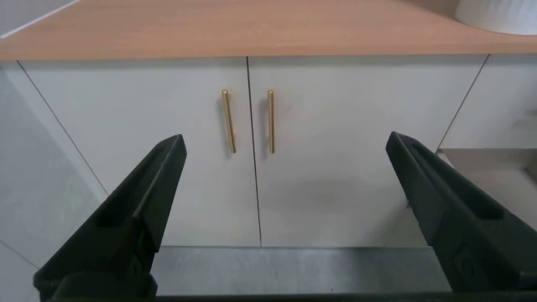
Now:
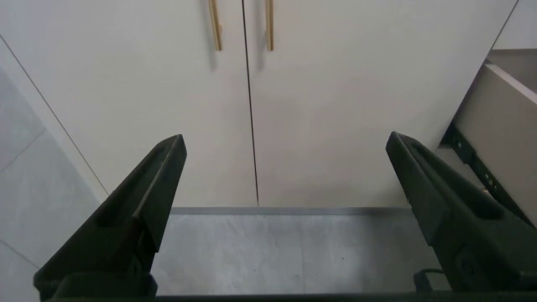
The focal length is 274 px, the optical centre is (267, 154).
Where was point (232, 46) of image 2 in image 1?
[243, 145]
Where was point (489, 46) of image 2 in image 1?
[439, 145]
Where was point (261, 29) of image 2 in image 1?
[265, 135]
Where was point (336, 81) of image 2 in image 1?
[323, 166]
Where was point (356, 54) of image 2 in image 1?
[337, 150]
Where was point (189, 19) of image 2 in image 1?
[211, 130]
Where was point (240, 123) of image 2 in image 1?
[247, 191]
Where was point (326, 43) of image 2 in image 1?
[315, 143]
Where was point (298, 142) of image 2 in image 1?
[294, 203]
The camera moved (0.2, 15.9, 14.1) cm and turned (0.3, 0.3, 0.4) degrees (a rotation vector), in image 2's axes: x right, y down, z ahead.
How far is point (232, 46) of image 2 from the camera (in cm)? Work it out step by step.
Same point in image 1: (243, 145)
Lens distortion: small
Without the rotation = (243, 145) rotated by (-0.3, -0.3, -0.4) degrees = (242, 147)
Parallax in y = 147 − 46 = 101 px
Pixels from centre = 147 − 154 = -7 px
Depth = (focal length × move down − pixels from centre × move ahead) / parallax = (274 × 15.9 − (-7) × 14.1) / 101 = (4356.6 − (-98.7)) / 101 = 4455.3 / 101 = 44.1 cm
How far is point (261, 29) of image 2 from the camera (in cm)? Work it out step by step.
Same point in image 1: (265, 135)
Lens distortion: small
Without the rotation = (265, 135) rotated by (-0.3, -0.3, -0.4) degrees = (263, 136)
Parallax in y = 136 − 29 = 107 px
Pixels from centre = 136 − 154 = -18 px
Depth = (focal length × move down − pixels from centre × move ahead) / parallax = (274 × 15.9 − (-18) × 14.1) / 107 = (4356.6 − (-253.8)) / 107 = 4610.4 / 107 = 43.1 cm
